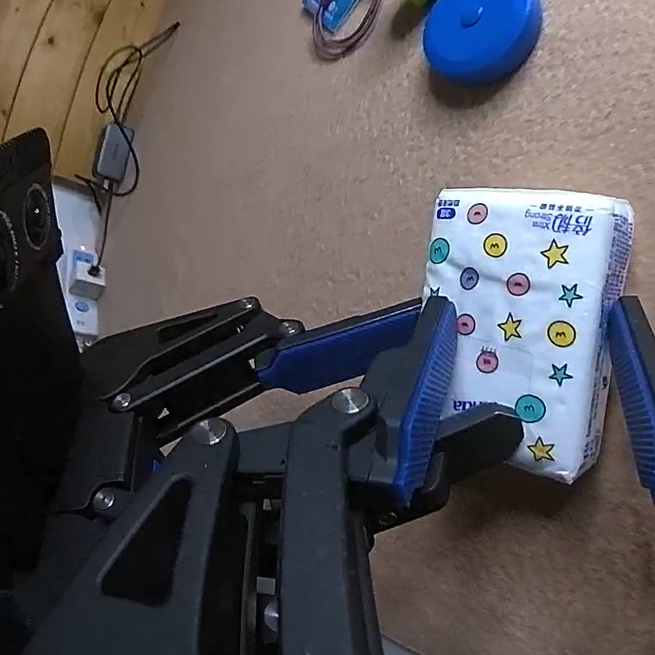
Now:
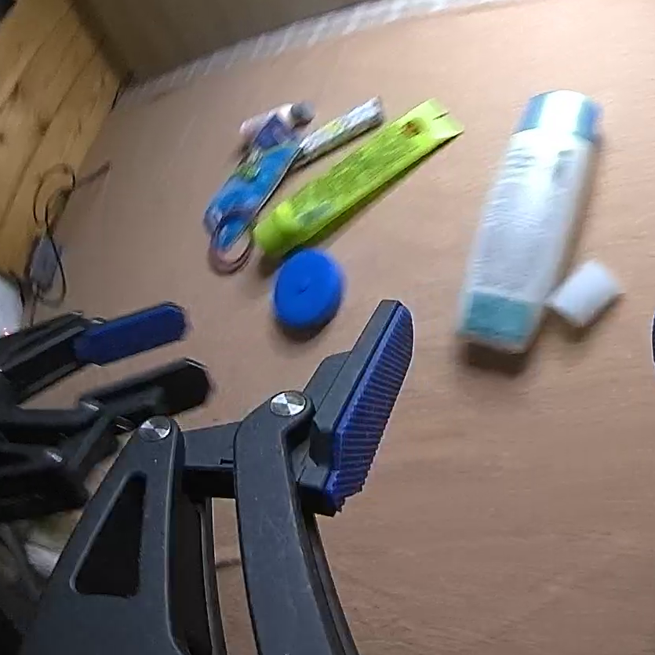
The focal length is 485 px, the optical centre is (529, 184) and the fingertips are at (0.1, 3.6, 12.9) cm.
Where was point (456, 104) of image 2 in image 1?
out of view
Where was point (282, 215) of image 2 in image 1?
out of view
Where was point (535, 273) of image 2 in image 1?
out of view
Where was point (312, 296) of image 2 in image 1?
[489, 29]
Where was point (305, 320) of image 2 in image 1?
[481, 68]
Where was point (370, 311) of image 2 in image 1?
[591, 36]
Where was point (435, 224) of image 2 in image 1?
out of view
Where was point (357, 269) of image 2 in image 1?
out of view
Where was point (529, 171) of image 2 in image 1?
out of view
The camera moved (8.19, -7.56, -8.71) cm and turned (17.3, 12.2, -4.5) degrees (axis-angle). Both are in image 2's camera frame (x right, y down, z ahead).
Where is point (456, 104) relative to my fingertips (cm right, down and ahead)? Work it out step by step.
In image 1: out of view, so can't triangulate
Depth ≈ 33.6 cm
Right of the camera ≈ -5.2 cm
Down from the camera ≈ -5.6 cm
From the fingertips = (right, down, depth) − fingertips = (-5.2, -5.6, 33.6) − (0.1, 3.6, 12.9) = (-5.3, -9.2, 20.7) cm
Between the fingers? no
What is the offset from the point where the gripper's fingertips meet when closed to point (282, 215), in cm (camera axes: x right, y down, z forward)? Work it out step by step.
In image 1: out of view, so can't triangulate
Depth ≈ 29.1 cm
Right of the camera ≈ -16.4 cm
Down from the camera ≈ 2.0 cm
From the fingertips = (right, down, depth) − fingertips = (-16.4, 2.0, 29.1) − (0.1, 3.6, 12.9) = (-16.5, -1.6, 16.2) cm
Between the fingers? no
